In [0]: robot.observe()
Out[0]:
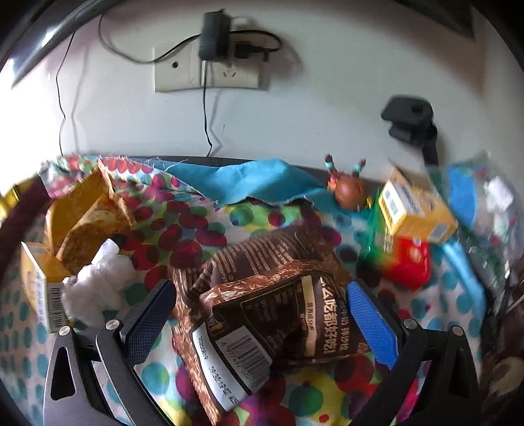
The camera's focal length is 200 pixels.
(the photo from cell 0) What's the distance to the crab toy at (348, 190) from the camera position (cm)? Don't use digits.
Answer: twenty-two centimetres
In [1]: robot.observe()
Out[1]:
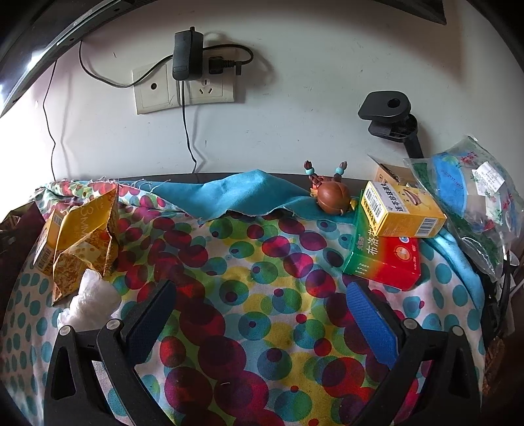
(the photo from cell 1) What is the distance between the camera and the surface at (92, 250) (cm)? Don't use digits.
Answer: fourteen centimetres
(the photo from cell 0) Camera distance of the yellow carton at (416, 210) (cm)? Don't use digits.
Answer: fifteen centimetres
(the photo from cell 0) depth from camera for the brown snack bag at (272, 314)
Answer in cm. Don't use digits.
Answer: ten centimetres
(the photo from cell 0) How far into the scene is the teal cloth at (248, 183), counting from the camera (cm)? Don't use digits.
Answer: twenty-three centimetres
